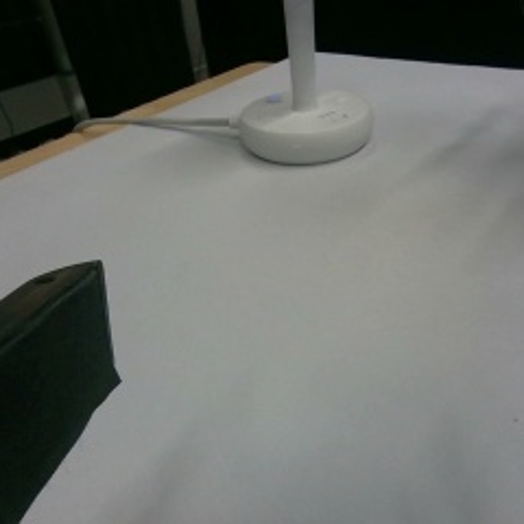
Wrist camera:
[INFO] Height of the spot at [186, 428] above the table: 0.0 cm
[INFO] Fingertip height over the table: 9.5 cm
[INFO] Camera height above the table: 16.8 cm
